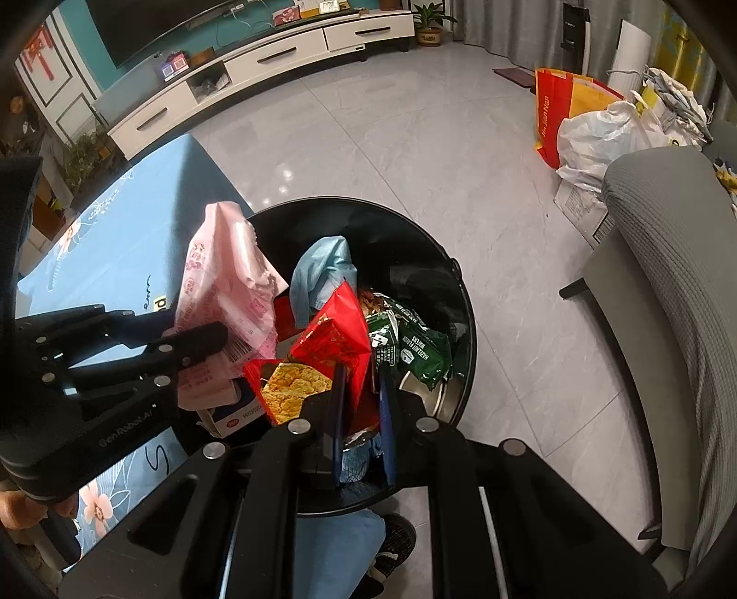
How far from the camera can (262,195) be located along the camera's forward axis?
0.87m

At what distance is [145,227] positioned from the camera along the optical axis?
0.26 meters

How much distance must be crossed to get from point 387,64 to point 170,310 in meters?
1.85

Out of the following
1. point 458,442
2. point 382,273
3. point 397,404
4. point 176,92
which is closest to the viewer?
point 458,442

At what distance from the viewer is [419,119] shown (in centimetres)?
94.8

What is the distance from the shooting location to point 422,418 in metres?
0.08

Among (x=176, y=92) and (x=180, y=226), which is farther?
(x=176, y=92)

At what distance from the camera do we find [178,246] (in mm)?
243

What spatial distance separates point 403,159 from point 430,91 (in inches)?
24.26

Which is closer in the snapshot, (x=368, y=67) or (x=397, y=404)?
(x=397, y=404)

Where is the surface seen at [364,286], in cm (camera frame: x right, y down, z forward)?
(0.0, -1.2, 26.7)

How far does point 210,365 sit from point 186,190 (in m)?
0.28

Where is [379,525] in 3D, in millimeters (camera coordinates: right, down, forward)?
(20, 300, 289)

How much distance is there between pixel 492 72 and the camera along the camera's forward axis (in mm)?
1167

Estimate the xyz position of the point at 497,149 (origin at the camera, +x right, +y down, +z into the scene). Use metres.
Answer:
(0.470, -0.533, 0.826)

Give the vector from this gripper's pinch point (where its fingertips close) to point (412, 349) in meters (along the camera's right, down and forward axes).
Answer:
(0.039, 0.005, 0.105)

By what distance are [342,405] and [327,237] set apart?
0.613 feet

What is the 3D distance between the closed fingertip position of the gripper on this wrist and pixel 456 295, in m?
0.08

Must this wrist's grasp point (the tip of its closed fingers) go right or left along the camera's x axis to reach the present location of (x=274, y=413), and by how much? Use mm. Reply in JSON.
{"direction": "left", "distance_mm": 41}

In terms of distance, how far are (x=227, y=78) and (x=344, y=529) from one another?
199.5 cm

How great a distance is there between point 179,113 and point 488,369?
1960 millimetres

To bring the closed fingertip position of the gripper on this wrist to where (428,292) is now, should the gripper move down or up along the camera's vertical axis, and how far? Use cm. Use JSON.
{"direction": "up", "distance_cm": 4.2}

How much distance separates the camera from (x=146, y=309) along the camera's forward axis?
20.5cm

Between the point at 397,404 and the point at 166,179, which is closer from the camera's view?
the point at 397,404

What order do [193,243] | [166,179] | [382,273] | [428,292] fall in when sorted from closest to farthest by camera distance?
1. [193,243]
2. [428,292]
3. [382,273]
4. [166,179]

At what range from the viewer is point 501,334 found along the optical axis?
568 millimetres

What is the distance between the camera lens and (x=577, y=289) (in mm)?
524
